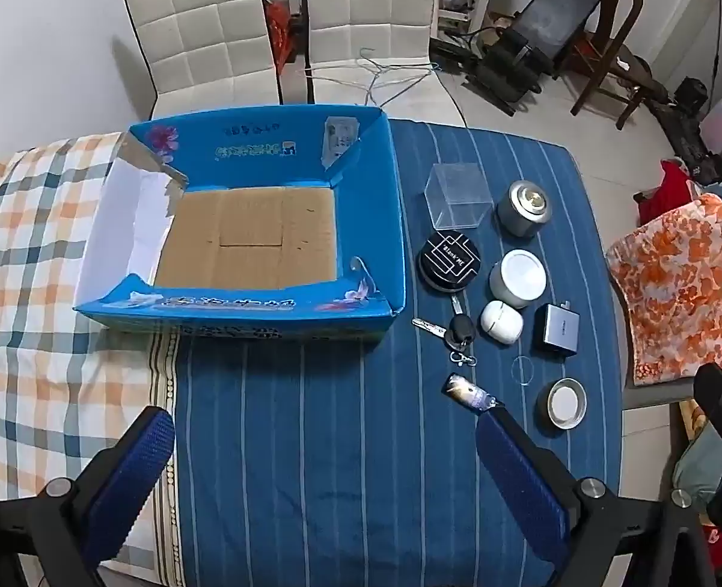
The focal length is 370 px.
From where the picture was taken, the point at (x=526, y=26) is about 123.8 centimeters away.
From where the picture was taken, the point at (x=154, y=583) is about 30.4 centimeters away.
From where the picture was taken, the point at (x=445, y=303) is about 45.7 centimeters away.
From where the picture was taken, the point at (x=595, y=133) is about 155.7 centimeters away.
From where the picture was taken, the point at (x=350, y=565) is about 33.3 centimeters away.
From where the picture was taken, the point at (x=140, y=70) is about 97.0 centimeters away.
